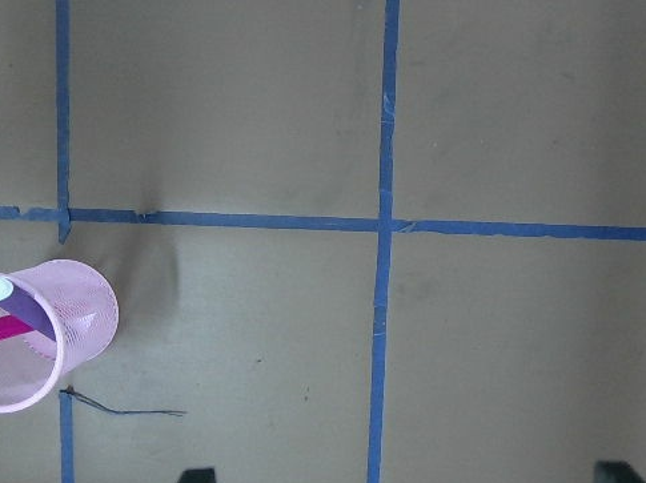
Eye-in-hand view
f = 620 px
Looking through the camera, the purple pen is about 0.364 m away.
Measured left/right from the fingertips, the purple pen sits 0.221 m to the left.
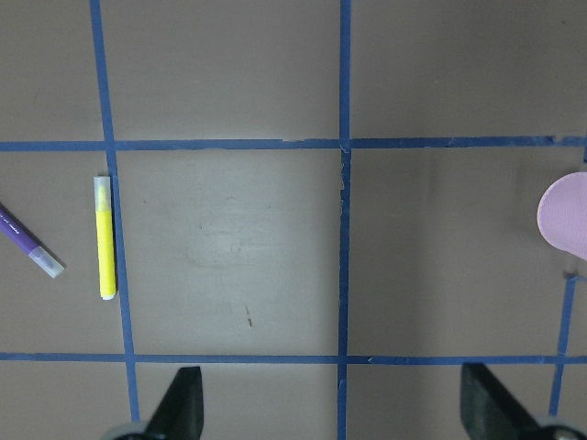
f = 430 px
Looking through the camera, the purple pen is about 0.450 m away.
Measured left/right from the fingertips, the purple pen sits 0.317 m to the left.
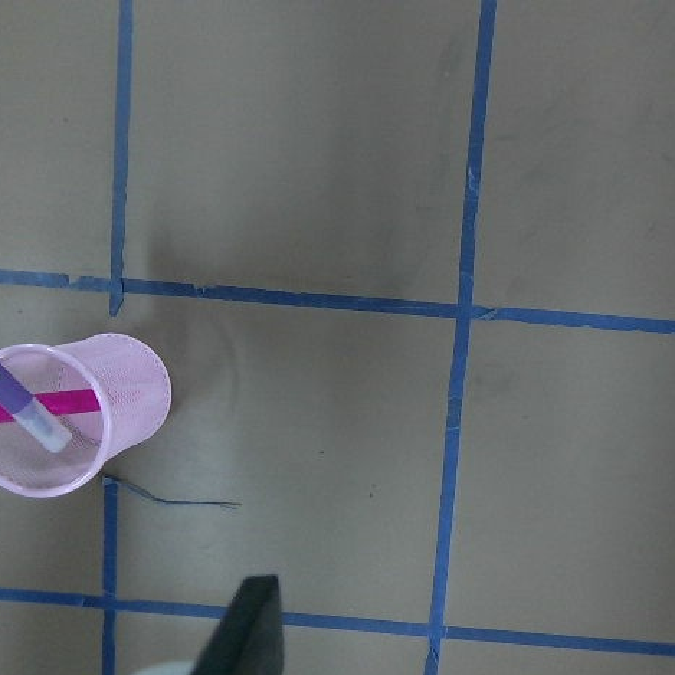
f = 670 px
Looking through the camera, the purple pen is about 0.350 m away.
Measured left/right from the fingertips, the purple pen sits 0.238 m to the left.
